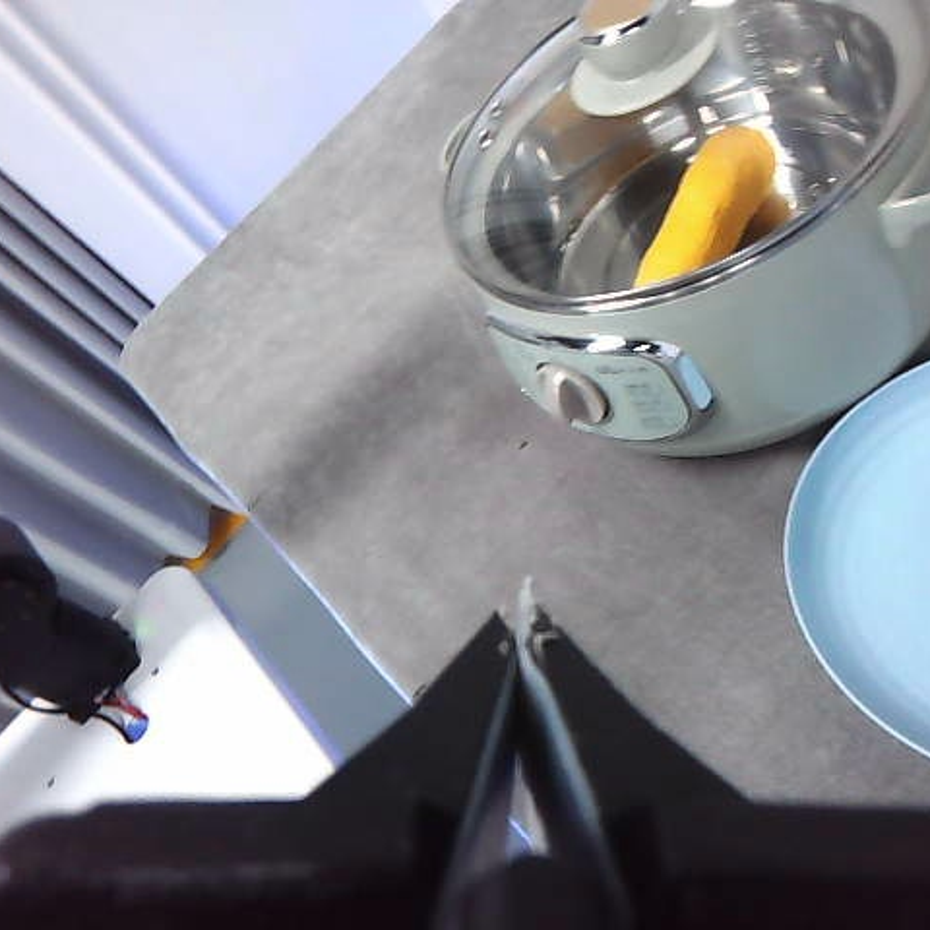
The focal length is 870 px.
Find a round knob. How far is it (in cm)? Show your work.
Pixel: (568, 392)
Edge pixels: (537, 379), (606, 414)
Span in the image = √((606 - 537)² + (414 - 379)²) = 77 px
Real span ≈ 3.8 cm
Depth = focal length · real span / span in the image = 870 · 3.8 / 77 = 42.9 cm
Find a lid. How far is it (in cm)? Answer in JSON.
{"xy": [568, 165], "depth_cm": 49.4}
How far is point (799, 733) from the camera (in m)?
0.37
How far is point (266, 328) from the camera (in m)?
0.73
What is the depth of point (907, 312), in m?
0.39
